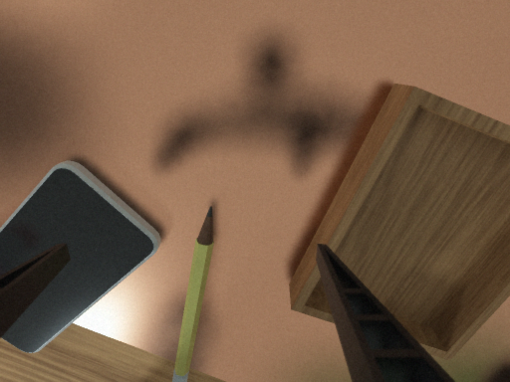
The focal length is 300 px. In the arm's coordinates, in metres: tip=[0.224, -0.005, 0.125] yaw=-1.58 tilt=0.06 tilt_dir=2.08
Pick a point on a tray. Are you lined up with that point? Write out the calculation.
Tray: at (421, 221)
Going straight down, the gripper lands at: (214, 198)
Error right in the picture: about 0.112 m
Error up in the picture: about -0.010 m
Picture right, in the arm's axes = (cos(yaw), sin(yaw)) = (cos(-1.58), sin(-1.58)) = (-0.009, -1.000)
Picture up, in the arm's axes = (-sin(yaw), cos(yaw)) = (1.000, -0.009)
Move = error right * picture right + error up * picture up = 0.112 * (-0.009, -1.000) + (-0.010) * (1.000, -0.009) = (-0.011, -0.112) m
Goal = tip + move = (0.224, -0.005) + (-0.011, -0.112) = (0.213, -0.117) m
Distance to move = sqrt((-0.011)^2 + (-0.112)^2) = 0.113 m
Lined up (within 0.02 m)? 0.113 >= 0.02, so no
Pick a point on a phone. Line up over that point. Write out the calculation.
Phone: at (91, 241)
Going straight down, the gripper lands at: (214, 198)
Error right in the picture: about -0.071 m
Error up in the picture: about -0.025 m
Picture right, in the arm's axes = (cos(yaw), sin(yaw)) = (cos(-1.58), sin(-1.58)) = (-0.009, -1.000)
Picture up, in the arm's axes = (-sin(yaw), cos(yaw)) = (1.000, -0.009)
Move = error right * picture right + error up * picture up = -0.071 * (-0.009, -1.000) + (-0.025) * (1.000, -0.009) = (-0.024, 0.071) m
Goal = tip + move = (0.224, -0.005) + (-0.024, 0.071) = (0.200, 0.066) m
Distance to move = sqrt((-0.024)^2 + 0.071^2) = 0.075 m
Lined up already (within 0.02 m)? 0.075 >= 0.02, so no
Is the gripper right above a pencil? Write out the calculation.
Pencil: at (194, 298)
Going straight down, the gripper lands at: (214, 198)
Error right in the picture: about -0.013 m
Error up in the picture: about -0.062 m
Picture right, in the arm's axes = (cos(yaw), sin(yaw)) = (cos(-1.58), sin(-1.58)) = (-0.009, -1.000)
Picture up, in the arm's axes = (-sin(yaw), cos(yaw)) = (1.000, -0.009)
Move = error right * picture right + error up * picture up = -0.013 * (-0.009, -1.000) + (-0.062) * (1.000, -0.009) = (-0.062, 0.014) m
Goal = tip + move = (0.224, -0.005) + (-0.062, 0.014) = (0.162, 0.009) m
Distance to move = sqrt((-0.062)^2 + 0.014^2) = 0.064 m
Lined up (within 0.02 m)? 0.064 >= 0.02, so no
